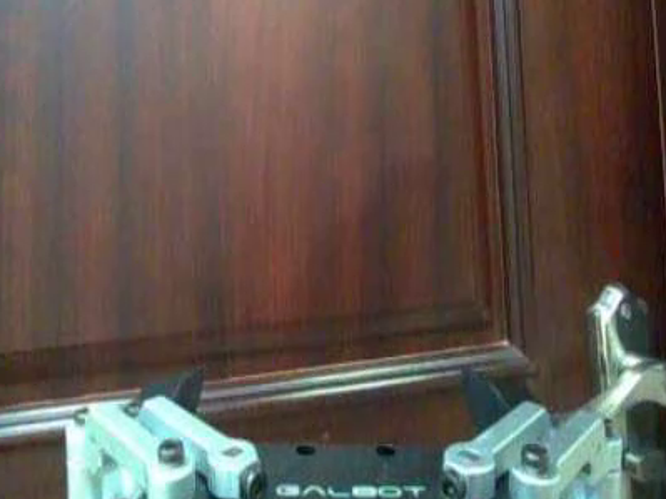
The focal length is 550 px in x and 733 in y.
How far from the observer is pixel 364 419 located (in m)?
0.39

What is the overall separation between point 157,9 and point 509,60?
25.7 cm

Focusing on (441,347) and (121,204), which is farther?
(441,347)

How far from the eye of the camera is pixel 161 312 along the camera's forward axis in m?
0.36

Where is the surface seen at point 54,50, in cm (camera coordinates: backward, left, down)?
(-34.8, 18.6, -10.0)

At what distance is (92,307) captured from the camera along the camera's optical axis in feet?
1.16

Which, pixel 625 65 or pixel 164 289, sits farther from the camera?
pixel 625 65

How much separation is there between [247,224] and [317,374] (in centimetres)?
9.2

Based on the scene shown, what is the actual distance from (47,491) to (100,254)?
11.8 centimetres

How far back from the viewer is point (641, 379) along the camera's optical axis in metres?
0.37

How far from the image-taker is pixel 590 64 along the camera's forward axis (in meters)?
0.42

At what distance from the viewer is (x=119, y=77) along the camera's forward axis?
356 millimetres

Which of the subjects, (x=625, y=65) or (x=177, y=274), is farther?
(x=625, y=65)

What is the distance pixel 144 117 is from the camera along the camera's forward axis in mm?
359

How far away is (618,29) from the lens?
16.56 inches

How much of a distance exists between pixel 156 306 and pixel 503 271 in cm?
24.8

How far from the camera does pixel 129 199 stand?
0.36 m

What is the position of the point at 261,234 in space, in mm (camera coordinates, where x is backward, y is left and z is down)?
(-374, 50, -8)

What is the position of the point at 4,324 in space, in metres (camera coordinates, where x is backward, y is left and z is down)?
(-0.344, 0.213, 0.036)

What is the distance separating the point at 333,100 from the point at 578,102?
18.9 cm

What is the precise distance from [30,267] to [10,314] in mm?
26
